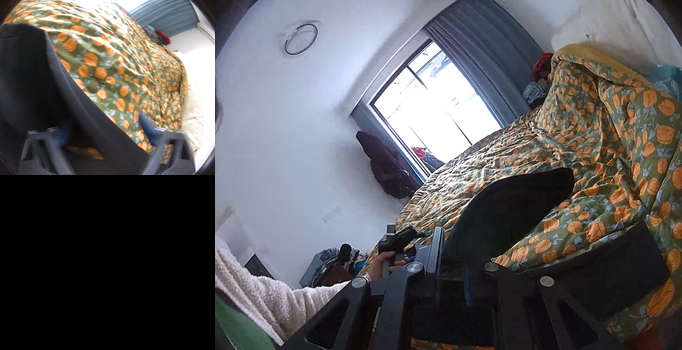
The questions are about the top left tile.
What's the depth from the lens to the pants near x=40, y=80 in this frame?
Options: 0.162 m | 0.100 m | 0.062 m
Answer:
0.100 m
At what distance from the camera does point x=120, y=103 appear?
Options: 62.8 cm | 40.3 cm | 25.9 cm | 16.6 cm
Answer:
25.9 cm
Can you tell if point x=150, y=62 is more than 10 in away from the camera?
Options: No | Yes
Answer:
Yes
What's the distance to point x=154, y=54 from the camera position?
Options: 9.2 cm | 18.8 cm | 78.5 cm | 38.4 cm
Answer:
78.5 cm
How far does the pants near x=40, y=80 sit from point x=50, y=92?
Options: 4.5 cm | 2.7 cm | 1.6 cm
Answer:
2.7 cm
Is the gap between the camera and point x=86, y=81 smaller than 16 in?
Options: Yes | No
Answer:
Yes
